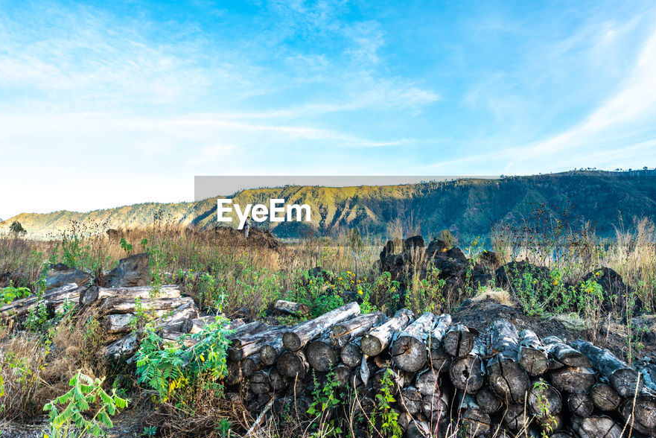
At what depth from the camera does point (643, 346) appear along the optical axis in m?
4.29

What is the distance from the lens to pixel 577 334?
468 cm

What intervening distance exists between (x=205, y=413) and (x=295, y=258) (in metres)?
7.82

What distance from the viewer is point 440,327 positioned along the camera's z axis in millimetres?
3453

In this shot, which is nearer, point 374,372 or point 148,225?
point 374,372

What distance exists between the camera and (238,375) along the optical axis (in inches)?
142

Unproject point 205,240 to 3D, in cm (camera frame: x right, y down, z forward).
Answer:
(-346, 61, 1122)

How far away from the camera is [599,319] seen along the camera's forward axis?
190 inches

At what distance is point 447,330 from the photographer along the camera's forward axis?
329 centimetres

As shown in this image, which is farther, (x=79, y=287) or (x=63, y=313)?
(x=79, y=287)

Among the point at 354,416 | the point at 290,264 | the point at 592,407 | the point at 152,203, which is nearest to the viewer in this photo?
the point at 592,407

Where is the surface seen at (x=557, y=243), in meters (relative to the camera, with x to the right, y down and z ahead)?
(4.53, 0.50, 7.59)

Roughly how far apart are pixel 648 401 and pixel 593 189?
77076mm

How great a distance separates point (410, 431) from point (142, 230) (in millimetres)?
10667

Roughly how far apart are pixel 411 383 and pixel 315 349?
33.0 inches

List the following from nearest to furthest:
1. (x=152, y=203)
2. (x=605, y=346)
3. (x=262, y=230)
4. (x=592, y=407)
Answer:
(x=592, y=407)
(x=605, y=346)
(x=262, y=230)
(x=152, y=203)

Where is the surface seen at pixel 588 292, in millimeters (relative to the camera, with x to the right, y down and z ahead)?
(3582, 1011, 5280)

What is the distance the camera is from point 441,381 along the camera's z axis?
3.08 meters

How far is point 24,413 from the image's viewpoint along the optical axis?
3464mm

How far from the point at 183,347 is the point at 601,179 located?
8128cm

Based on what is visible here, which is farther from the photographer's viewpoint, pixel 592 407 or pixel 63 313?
pixel 63 313

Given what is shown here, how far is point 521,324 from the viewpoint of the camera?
196 inches

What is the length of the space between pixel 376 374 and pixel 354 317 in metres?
0.71
